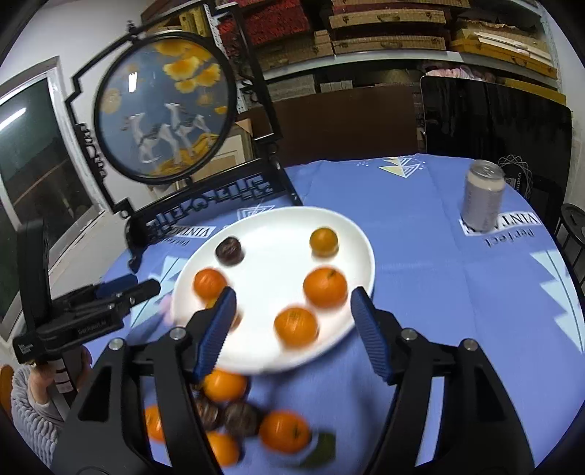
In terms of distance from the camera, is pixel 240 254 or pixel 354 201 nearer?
pixel 240 254

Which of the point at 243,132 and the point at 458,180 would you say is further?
the point at 243,132

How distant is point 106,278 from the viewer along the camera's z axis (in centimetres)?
39.3

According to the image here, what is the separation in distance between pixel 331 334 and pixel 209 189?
35.6 centimetres

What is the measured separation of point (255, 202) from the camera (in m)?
0.477

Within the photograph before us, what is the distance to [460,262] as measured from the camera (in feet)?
0.728

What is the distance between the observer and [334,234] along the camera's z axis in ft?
0.903

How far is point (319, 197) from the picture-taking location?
42.4cm

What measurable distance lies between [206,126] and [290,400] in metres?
0.425

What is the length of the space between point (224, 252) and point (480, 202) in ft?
1.218

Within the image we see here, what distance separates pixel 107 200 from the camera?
0.365 m

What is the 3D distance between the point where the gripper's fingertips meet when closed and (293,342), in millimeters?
83

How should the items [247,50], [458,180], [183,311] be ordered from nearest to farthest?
[183,311]
[247,50]
[458,180]

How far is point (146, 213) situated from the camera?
1.348ft

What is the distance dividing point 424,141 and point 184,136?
3.188ft

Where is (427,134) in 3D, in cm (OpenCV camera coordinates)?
(57.6, -41.8, 76.8)

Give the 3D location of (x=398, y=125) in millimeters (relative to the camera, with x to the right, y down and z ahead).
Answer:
(482, -484, 858)

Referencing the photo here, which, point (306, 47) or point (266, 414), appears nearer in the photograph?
point (266, 414)

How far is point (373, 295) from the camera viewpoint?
232 millimetres

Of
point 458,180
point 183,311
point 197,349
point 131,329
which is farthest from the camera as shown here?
point 458,180

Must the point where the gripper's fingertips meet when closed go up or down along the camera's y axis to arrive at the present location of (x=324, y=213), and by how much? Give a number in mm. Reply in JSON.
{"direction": "up", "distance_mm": 63}

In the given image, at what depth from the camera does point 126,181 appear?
3.563ft

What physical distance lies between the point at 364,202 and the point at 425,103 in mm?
709

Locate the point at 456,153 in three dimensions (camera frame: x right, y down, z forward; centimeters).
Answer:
(71.7, -34.2, 74.5)

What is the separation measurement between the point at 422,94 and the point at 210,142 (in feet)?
2.738

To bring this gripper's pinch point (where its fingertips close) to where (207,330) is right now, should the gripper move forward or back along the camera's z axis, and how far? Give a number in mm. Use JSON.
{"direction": "back", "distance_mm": 50}

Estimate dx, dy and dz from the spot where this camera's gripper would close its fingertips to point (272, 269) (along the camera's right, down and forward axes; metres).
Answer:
(-0.029, 0.014, 0.170)
